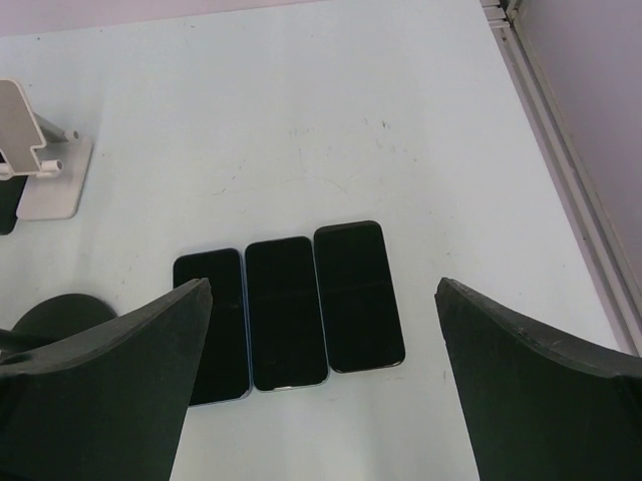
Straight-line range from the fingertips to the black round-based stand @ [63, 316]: 34.2 cm.
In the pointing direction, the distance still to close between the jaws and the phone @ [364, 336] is 8.1 cm.
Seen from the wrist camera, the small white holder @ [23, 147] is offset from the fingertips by 30.5 cm left.
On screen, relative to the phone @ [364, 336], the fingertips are higher.
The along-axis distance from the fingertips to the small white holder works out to 24.3 cm.
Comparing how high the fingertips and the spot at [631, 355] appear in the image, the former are higher.
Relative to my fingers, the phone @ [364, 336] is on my right.
